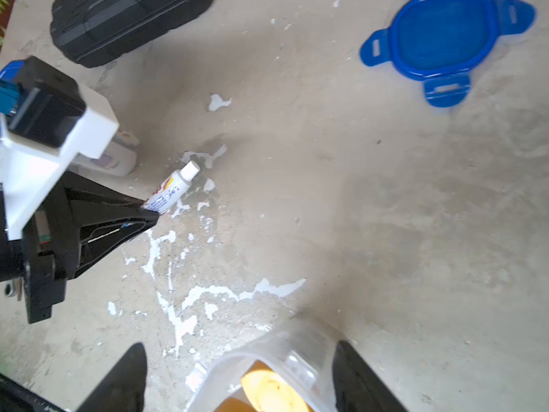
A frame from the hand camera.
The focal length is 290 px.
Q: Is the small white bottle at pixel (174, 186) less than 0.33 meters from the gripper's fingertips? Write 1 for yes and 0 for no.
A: 1
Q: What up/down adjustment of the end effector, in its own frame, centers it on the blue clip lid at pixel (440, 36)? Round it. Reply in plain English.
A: For the arm to point straight at the blue clip lid at pixel (440, 36), its up/down shift in the end effector's frame is 9 centimeters up.
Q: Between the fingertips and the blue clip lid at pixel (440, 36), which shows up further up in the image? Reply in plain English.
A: The blue clip lid at pixel (440, 36) is further up in the image.
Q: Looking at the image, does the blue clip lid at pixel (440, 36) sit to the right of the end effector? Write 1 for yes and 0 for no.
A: 1
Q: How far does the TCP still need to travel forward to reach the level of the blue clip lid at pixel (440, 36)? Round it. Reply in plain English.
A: The gripper's remaining advance to be level with the blue clip lid at pixel (440, 36) is 23 centimeters.
